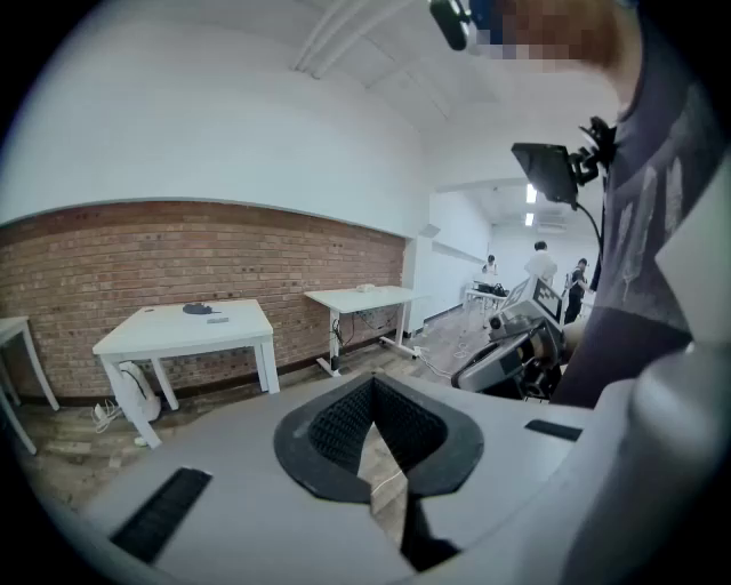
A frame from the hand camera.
1. Compare the depth of point [394, 297] and point [504, 226]; which is closer to the camera?
Point [394, 297] is closer to the camera.
2. Compare the depth of point [443, 142] and point [262, 327]; which is closer to the camera?
Point [262, 327] is closer to the camera.
3. Compare the depth of point [464, 219] and point [322, 326]; which is closer to the camera?
Point [322, 326] is closer to the camera.
4. Judging from the image, how far is point [322, 326] from point [504, 226]?
21.0 feet or so.
5. Let me check the distance from point [262, 327] to point [394, 297].
3.6 feet or so.
6. Distance, point [213, 346] to point [464, 219]?
Around 14.2 feet, point to point.
7. Report the depth value at point [213, 346].
I'd say 1.7 feet.
